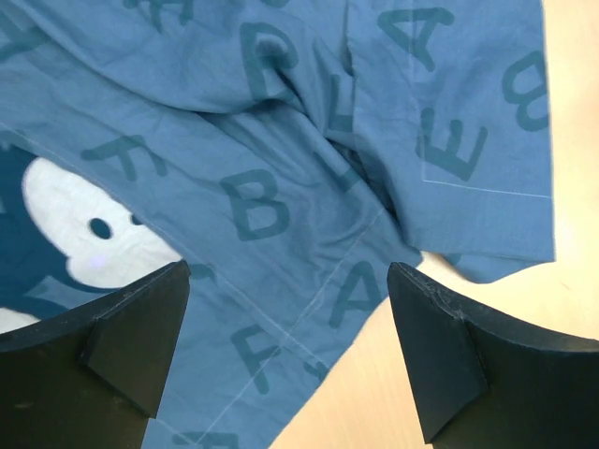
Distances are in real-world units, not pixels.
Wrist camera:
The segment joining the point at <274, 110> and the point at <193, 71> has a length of 69 mm.
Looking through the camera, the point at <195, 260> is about 289 mm away.
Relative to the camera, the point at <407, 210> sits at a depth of 279 mm.
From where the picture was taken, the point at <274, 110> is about 286 mm away.
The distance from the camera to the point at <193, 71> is 280 mm.
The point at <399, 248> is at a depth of 291 mm.
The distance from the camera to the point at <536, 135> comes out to 289 mm.
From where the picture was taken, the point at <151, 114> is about 283 mm away.
